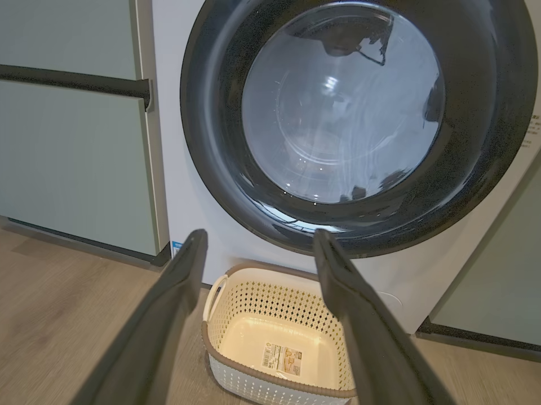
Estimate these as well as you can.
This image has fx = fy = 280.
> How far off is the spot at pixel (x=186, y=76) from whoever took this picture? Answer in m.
0.381 metres
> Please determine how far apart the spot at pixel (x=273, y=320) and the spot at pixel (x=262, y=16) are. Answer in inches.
23.1 inches
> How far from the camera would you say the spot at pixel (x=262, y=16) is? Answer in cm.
34.6 centimetres
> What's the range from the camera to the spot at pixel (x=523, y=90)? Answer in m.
0.313 metres
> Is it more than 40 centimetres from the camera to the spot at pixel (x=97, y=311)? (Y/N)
Y
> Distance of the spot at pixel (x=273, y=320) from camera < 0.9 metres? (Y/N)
Y
